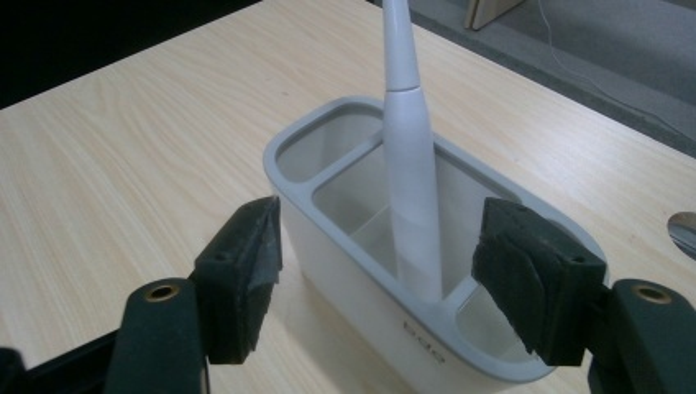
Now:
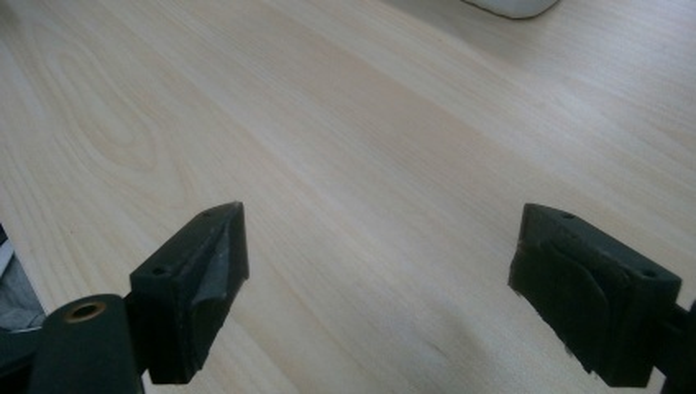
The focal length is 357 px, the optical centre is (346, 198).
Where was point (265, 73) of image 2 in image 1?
out of view
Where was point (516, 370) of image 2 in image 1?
out of view
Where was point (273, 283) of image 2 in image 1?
out of view
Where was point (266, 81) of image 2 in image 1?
out of view
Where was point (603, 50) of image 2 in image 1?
out of view
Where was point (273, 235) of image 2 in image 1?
out of view
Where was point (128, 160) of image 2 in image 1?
out of view
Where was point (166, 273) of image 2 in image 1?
on the gripper
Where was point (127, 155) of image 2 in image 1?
out of view
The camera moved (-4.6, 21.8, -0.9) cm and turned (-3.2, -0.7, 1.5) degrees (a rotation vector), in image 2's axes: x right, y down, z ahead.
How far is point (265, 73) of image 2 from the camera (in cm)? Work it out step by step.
Same point in image 1: out of view, so can't triangulate
Depth ≈ 20.7 cm
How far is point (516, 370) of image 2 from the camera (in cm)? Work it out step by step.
Same point in image 1: out of view, so can't triangulate
Depth ≈ 11.9 cm
